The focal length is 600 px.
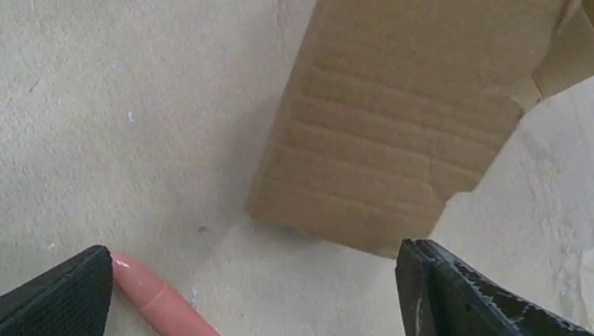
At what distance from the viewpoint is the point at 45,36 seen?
0.177 metres

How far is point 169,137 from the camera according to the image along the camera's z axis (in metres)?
0.193

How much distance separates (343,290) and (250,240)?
42mm

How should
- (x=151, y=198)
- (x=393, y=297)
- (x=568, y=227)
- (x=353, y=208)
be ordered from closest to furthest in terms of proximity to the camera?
(x=353, y=208) < (x=151, y=198) < (x=393, y=297) < (x=568, y=227)

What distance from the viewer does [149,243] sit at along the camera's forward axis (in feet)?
0.589

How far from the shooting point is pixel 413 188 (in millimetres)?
154

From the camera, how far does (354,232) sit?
0.167 m

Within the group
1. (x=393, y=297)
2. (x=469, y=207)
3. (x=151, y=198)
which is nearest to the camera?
(x=151, y=198)

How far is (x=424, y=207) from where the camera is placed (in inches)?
6.23

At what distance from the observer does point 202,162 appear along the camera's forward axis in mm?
197

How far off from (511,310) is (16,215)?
0.125 metres

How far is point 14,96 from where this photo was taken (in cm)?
16.7

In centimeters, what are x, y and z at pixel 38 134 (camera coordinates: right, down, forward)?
(-7.3, -0.9, 16.9)

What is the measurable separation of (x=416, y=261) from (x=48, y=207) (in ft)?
0.328

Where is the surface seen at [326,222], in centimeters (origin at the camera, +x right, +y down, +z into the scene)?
(0.8, 1.5, 16.6)

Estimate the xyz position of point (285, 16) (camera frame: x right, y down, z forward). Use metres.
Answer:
(-0.005, -0.060, 0.236)

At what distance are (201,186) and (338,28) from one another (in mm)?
85

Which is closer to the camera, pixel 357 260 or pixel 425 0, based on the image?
pixel 425 0

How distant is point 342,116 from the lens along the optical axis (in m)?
0.143

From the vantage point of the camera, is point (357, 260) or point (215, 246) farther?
point (357, 260)

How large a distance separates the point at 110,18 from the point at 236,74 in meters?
0.047

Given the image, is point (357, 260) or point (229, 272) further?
point (357, 260)

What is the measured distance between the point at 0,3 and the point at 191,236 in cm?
8.9
